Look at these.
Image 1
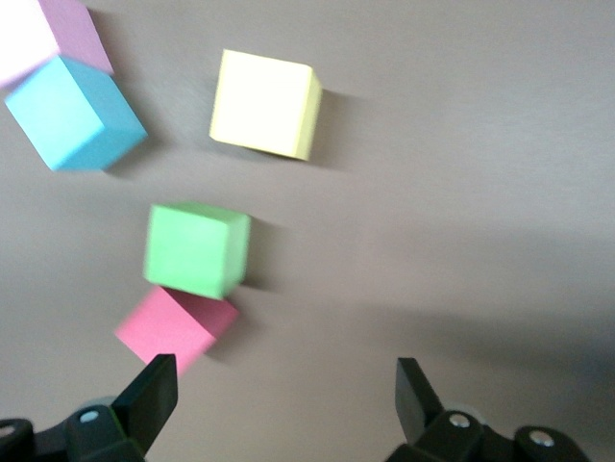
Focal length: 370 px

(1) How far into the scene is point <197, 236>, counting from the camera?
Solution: 10.8 inches
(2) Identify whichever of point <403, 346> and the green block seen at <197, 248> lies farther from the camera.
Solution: Point <403, 346>
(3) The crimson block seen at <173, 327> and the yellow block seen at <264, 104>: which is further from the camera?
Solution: The crimson block
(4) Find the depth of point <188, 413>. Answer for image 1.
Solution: 14.7 inches
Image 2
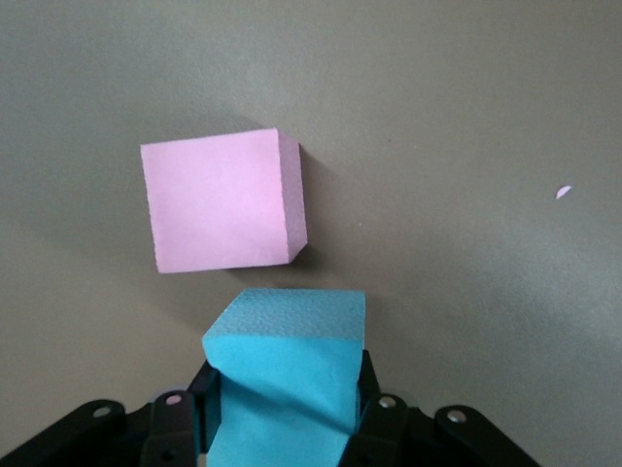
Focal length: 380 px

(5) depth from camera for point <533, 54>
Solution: 7.8 inches
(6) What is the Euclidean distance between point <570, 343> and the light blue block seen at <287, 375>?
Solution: 7.2 inches
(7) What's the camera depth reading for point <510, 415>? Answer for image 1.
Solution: 13.0 inches
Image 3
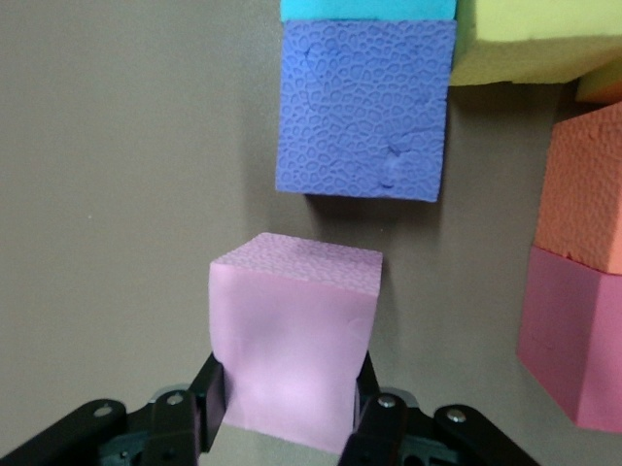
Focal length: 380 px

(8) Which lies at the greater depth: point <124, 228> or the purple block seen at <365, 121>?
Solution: Point <124, 228>
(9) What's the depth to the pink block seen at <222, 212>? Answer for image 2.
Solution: 6.6 inches
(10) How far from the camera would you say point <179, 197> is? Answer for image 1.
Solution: 13.3 inches
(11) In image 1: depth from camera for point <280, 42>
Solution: 11.9 inches
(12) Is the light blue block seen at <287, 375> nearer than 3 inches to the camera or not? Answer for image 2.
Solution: Nope
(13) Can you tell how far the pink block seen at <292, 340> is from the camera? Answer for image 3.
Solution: 5.1 inches
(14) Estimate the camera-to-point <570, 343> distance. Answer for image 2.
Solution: 8.6 inches
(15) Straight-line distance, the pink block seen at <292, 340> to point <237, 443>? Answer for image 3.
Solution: 5.4 inches
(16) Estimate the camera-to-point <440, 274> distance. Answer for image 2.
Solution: 8.7 inches
